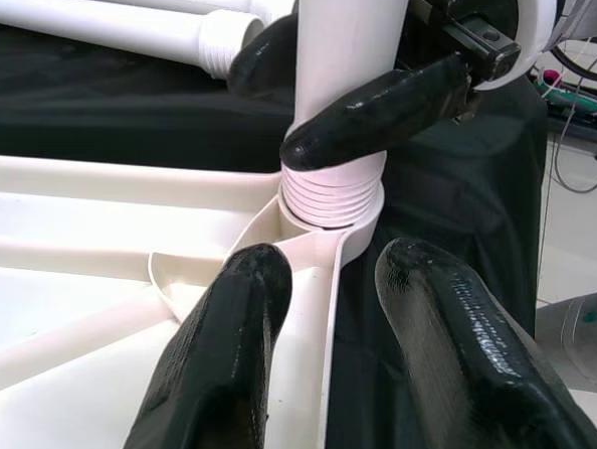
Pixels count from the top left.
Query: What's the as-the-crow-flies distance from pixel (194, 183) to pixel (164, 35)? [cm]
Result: 11.9 centimeters
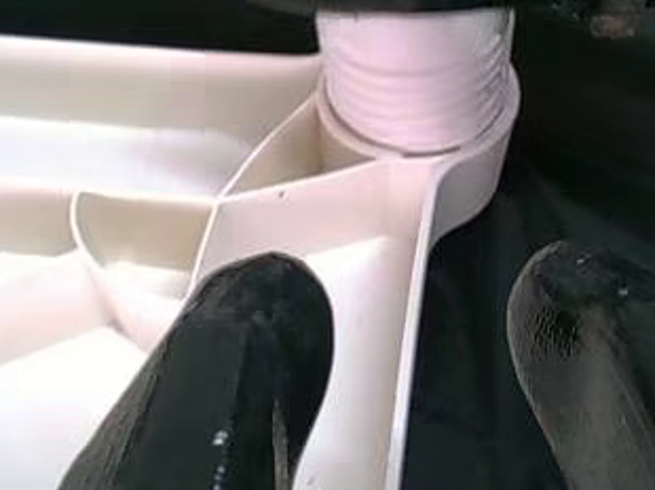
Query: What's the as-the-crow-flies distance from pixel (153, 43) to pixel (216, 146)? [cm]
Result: 4.7 centimeters
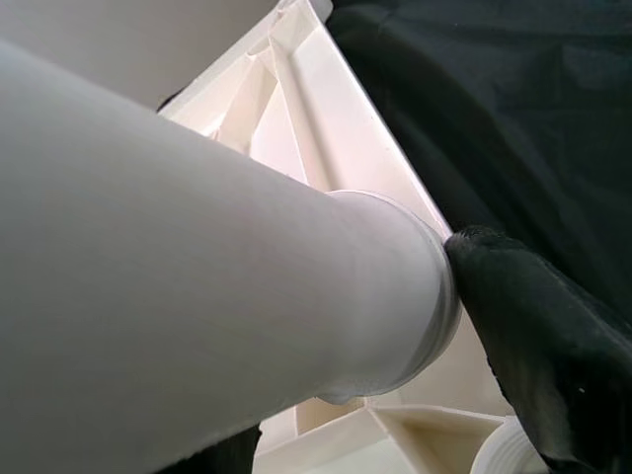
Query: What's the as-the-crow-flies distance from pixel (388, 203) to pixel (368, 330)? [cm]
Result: 3.2 centimeters
